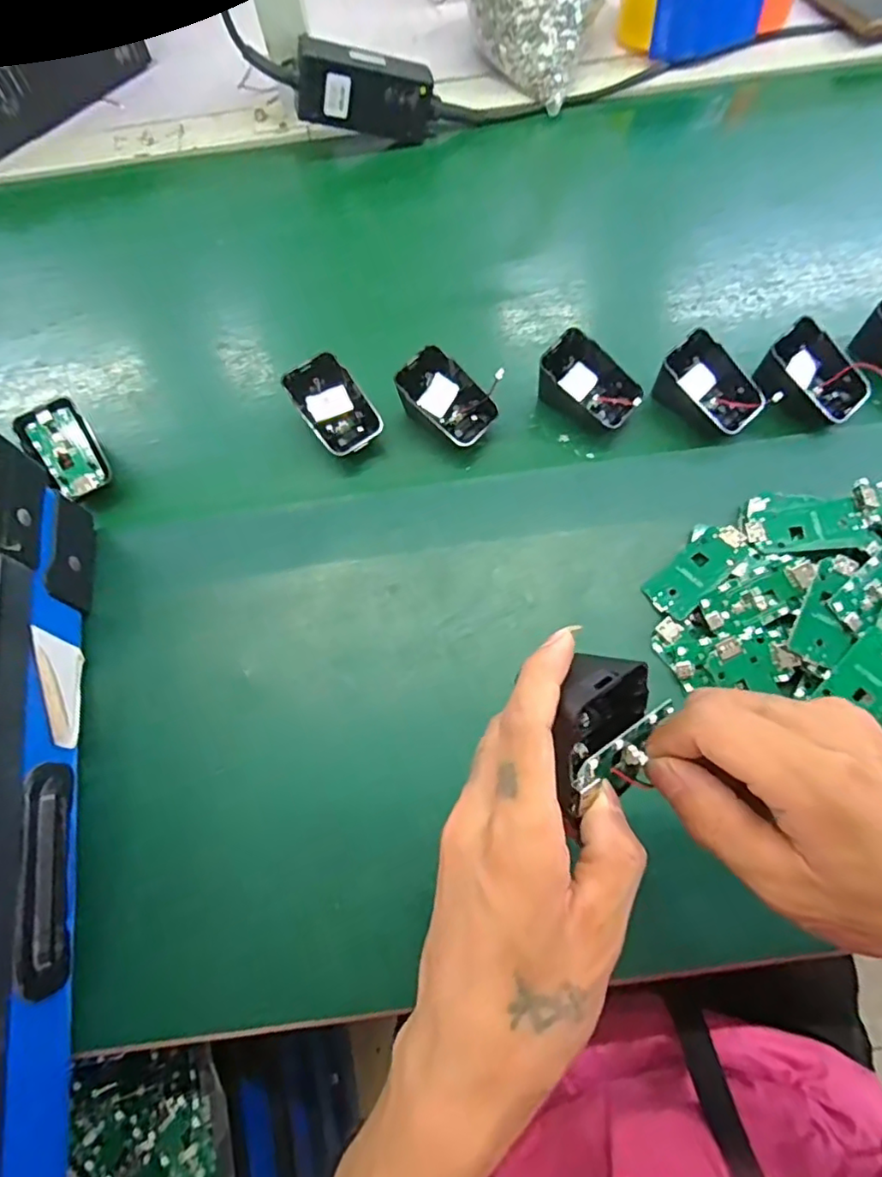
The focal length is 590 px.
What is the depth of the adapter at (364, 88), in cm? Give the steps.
Endpoints: (298, 76), (432, 110)
Actual size ≈ 11.9 cm
Size in the image = √((432 − 298)² + (110 − 76)²) = 138 px
Distance from the camera = focal length × actual size ÷ size in the image = 590 × 11.9 ÷ 138 = 50.9 cm
